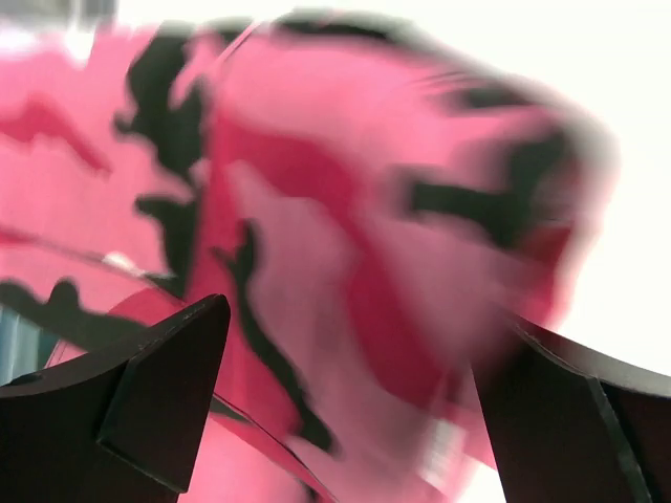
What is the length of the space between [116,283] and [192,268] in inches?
2.01

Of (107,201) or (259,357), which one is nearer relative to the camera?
(259,357)

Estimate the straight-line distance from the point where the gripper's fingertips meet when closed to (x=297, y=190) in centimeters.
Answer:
4.6

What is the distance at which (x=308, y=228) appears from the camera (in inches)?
6.04

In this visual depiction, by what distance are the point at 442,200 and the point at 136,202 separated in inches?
5.52

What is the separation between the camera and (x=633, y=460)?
0.061 m

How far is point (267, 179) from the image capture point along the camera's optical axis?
0.157 m

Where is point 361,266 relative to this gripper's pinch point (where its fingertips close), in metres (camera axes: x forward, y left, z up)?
(-0.005, -0.006, 0.014)

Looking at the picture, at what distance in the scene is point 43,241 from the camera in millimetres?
208

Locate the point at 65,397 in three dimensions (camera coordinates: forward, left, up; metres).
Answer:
(0.066, 0.045, -0.024)

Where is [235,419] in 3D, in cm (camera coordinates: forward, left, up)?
(18.7, 4.9, -7.7)

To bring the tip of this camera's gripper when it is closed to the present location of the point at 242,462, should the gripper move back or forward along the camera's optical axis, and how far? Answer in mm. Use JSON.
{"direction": "forward", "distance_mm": 50}

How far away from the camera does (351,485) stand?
166 millimetres

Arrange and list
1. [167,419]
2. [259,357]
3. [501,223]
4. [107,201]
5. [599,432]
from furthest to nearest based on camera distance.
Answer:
[107,201], [259,357], [501,223], [167,419], [599,432]

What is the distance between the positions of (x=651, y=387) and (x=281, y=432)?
0.464 ft

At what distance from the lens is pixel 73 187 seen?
19.9 cm

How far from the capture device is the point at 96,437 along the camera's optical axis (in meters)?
0.074

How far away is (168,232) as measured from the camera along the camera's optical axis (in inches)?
7.29

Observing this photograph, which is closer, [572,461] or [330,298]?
[572,461]

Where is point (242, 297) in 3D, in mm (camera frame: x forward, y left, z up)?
(170, 41, -19)

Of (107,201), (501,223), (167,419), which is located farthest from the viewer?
(107,201)

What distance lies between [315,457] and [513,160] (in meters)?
0.138

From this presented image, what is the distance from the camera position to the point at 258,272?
0.540 feet

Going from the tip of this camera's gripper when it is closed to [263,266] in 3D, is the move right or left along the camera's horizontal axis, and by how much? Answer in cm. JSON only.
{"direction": "left", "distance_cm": 3.2}

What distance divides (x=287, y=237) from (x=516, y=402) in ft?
0.312

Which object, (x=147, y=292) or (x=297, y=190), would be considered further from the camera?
(x=147, y=292)

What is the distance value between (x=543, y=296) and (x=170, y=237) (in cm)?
15.6
